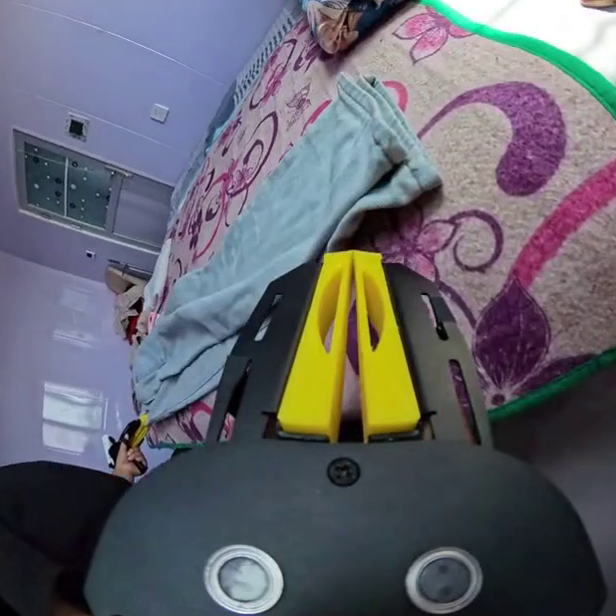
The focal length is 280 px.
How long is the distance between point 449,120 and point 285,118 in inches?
16.51

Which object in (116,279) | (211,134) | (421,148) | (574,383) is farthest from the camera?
(116,279)

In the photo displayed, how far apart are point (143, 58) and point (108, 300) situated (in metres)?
2.527

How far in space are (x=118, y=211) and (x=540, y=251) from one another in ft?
8.832

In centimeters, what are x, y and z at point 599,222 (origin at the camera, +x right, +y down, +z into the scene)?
(16.0, -3.9, 9.5)

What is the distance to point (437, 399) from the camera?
2.54 inches

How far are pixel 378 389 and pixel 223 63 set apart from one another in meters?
1.774

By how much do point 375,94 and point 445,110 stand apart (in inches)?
3.96

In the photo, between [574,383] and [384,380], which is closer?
[384,380]

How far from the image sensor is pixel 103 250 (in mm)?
2356

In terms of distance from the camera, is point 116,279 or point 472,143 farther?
point 116,279

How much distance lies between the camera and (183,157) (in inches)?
65.68

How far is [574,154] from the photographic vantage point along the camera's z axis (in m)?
0.096

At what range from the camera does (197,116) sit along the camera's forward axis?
1406 mm

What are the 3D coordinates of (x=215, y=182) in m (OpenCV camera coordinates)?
(-0.306, -0.384, 0.818)

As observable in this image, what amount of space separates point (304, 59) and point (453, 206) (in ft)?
1.931

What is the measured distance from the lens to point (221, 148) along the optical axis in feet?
2.896

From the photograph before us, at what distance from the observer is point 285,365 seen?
0.078m

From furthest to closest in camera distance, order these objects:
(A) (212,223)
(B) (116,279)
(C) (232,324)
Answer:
(B) (116,279)
(A) (212,223)
(C) (232,324)

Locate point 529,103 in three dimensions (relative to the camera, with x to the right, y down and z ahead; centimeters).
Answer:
(14.3, -12.9, 11.1)

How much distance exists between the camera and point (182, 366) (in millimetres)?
646

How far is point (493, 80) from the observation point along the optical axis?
13.4cm

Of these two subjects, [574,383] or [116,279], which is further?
[116,279]
